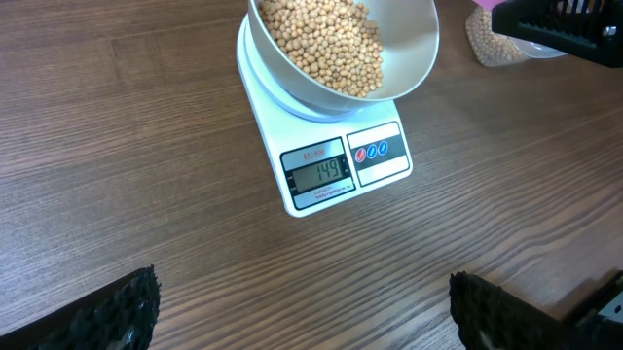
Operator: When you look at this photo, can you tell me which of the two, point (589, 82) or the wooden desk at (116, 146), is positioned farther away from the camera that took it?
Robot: Point (589, 82).
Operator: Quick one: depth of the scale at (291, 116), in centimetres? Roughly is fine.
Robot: 30 centimetres or so.
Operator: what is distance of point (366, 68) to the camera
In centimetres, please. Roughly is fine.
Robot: I'd estimate 30 centimetres.
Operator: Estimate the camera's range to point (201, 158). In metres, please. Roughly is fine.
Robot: About 0.28 metres from the camera.
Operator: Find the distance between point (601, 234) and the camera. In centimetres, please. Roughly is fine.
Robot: 47 centimetres, roughly.
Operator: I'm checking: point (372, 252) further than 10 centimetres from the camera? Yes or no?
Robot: Yes.
